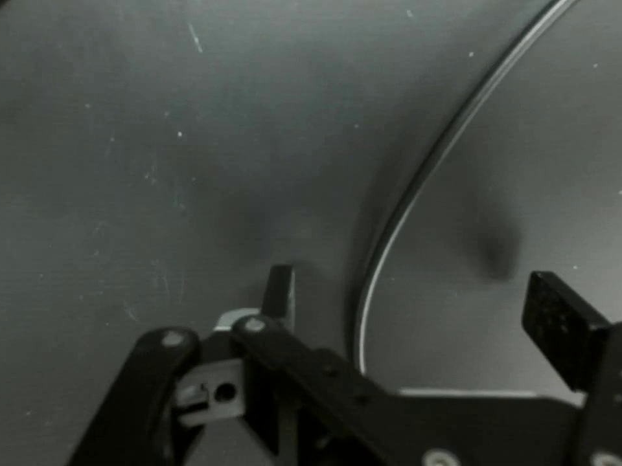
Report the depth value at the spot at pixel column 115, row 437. roughly 8.2 cm
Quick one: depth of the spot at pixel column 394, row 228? roughly 16.5 cm
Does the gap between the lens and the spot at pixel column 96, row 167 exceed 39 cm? no
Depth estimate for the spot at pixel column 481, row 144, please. roughly 15.3 cm
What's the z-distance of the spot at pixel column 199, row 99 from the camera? roughly 15.2 cm
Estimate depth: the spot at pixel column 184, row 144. roughly 15.8 cm
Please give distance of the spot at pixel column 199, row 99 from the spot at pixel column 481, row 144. roughly 9.1 cm
